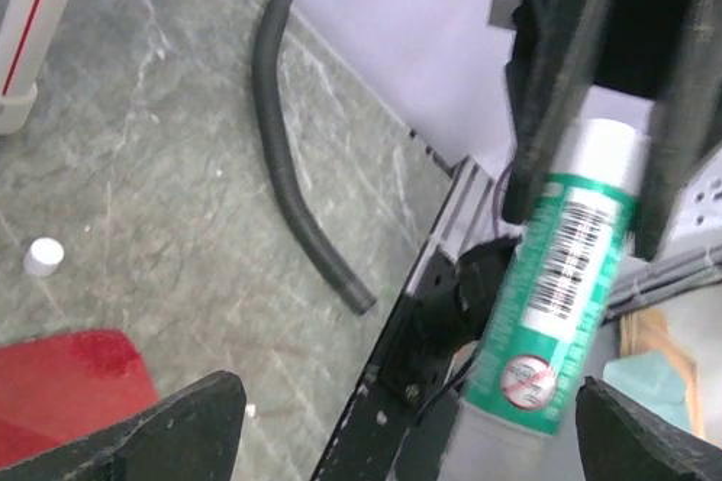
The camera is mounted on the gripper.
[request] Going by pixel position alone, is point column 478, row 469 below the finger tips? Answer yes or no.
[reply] yes
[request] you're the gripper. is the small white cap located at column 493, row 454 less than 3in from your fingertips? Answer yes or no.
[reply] yes
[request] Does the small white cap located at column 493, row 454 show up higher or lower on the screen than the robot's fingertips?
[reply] lower
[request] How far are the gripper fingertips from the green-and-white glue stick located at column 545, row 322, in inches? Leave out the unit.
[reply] 1.9
